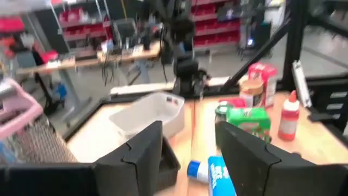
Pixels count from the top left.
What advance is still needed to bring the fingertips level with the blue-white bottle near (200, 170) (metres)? 0.177 metres
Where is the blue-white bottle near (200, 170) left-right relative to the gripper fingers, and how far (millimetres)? 37 millimetres to the right
